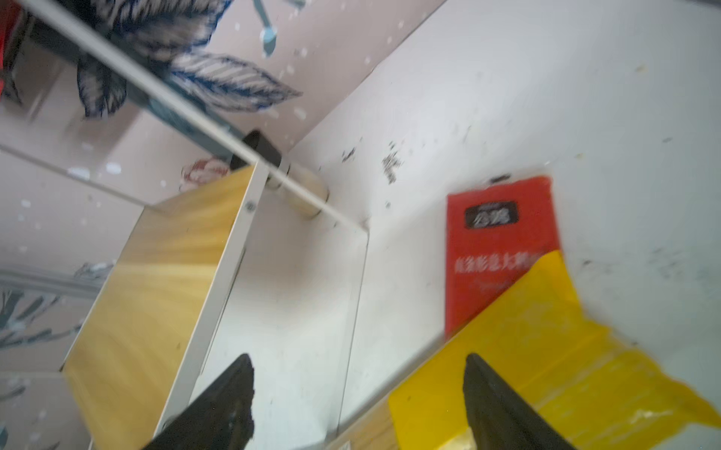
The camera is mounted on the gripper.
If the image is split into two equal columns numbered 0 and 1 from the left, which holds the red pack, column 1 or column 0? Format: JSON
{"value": "column 1"}

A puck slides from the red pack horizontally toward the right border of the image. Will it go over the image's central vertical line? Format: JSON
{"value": "no"}

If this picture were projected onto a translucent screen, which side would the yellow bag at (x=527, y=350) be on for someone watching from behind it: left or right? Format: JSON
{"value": "left"}

